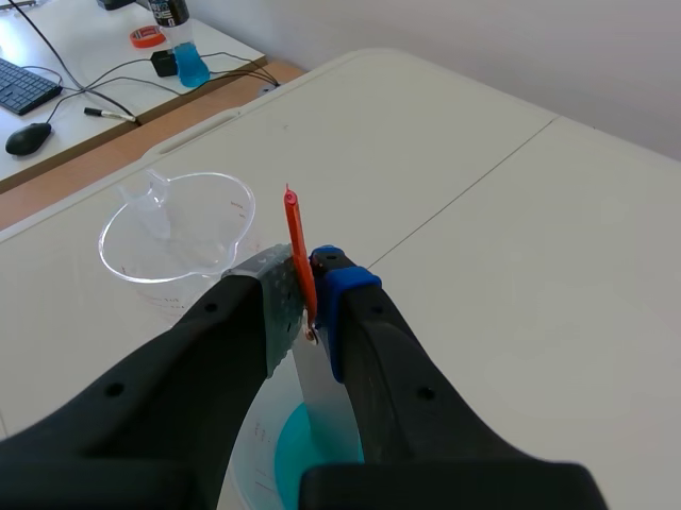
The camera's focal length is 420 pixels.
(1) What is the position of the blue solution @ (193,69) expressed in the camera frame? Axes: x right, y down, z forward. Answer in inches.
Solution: (-13.5, -16.2, 36.6)
